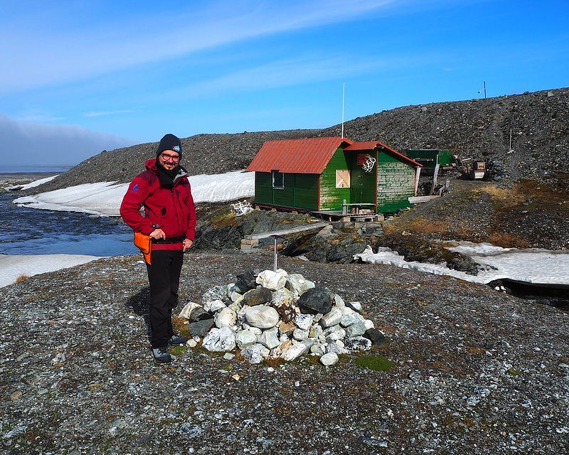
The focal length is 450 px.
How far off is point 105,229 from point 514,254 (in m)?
28.9

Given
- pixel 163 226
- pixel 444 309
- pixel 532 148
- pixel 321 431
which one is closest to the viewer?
pixel 321 431

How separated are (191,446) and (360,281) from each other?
344 inches

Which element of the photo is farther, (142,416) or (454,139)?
(454,139)

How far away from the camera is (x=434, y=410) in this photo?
19.9 ft

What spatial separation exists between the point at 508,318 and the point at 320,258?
9.82 meters

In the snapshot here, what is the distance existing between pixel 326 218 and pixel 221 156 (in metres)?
42.8

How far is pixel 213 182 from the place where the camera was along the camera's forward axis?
48.4 metres

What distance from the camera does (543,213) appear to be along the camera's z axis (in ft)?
74.6

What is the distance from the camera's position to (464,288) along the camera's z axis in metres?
13.1

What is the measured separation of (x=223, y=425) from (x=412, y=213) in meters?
22.9

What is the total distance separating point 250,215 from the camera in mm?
28344

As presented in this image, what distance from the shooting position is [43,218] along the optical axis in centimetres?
4050

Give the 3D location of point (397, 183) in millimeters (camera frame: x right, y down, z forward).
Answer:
(6789, -2634, 27031)

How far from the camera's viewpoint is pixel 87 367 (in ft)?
22.6

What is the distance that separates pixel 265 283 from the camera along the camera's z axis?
8.49 meters

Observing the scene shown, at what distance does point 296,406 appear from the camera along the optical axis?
236 inches

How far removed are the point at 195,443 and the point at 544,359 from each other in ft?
20.8

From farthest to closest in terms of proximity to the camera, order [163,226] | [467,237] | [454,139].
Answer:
[454,139], [467,237], [163,226]

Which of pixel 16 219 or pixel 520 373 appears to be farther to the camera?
pixel 16 219

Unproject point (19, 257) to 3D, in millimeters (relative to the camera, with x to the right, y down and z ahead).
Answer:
(-11952, 1364, 20250)

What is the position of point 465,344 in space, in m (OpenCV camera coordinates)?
(3.41, 2.20, 8.45)

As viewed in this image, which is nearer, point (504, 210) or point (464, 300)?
point (464, 300)
